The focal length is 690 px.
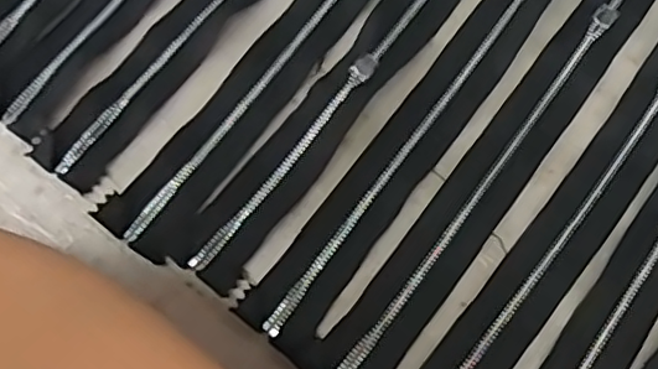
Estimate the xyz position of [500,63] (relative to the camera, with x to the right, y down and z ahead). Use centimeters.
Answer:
(8.3, -5.9, 32.9)

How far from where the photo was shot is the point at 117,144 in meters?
0.35

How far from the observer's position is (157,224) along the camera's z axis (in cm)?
33.5

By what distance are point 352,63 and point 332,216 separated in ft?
0.24

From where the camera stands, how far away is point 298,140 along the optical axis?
334mm

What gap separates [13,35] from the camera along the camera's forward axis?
1.198 feet

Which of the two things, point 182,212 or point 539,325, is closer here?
point 539,325

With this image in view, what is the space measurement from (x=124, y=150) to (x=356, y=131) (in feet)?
0.36

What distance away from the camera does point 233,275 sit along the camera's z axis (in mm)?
324

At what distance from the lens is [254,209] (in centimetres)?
33.2

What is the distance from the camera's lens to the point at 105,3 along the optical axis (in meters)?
0.36

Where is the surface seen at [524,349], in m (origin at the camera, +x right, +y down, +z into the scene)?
(0.086, 0.073, 0.302)

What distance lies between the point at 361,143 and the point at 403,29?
0.203 ft

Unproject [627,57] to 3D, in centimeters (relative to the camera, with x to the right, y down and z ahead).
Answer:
(14.6, -6.2, 32.1)

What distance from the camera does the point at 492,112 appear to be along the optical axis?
1.071ft

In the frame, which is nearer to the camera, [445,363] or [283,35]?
[445,363]

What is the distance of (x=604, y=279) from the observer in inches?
11.93

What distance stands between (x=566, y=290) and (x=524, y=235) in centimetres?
3.0

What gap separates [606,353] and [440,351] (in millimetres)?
73

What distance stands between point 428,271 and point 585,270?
71 millimetres
